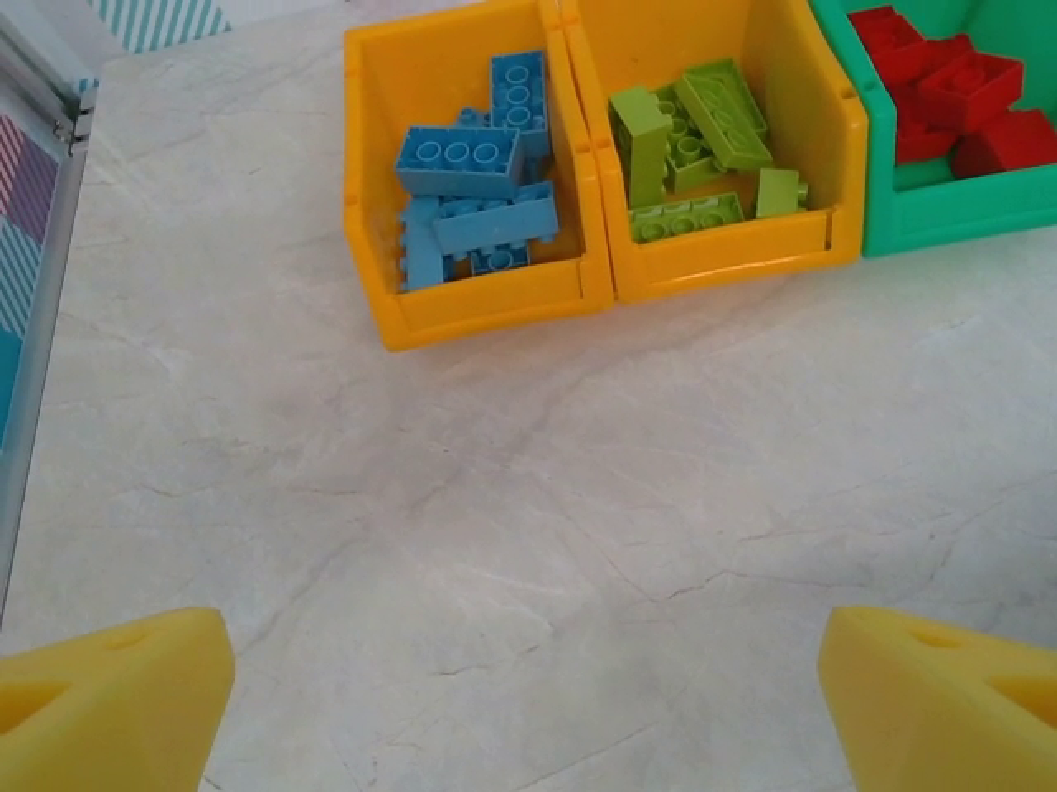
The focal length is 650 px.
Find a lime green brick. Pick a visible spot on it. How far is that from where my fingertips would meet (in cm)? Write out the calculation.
Where the fingertips would meet: pixel (524, 643), depth ≈ 9.3 cm
Lime green brick: pixel (639, 124), depth ≈ 31.7 cm
Ahead = object depth − fingertip depth = 31.7 − 9.3 = 22.4 cm
Right of the fingertips ≈ 5.9 cm
Down from the fingertips ≈ -17.0 cm
Straight-line distance = √(ahead² + right² + down²) = √(22.4² + 5.9² + (-17.0)²) = 28.7 cm
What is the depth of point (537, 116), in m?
0.36
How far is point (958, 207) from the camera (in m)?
0.30
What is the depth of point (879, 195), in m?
0.30
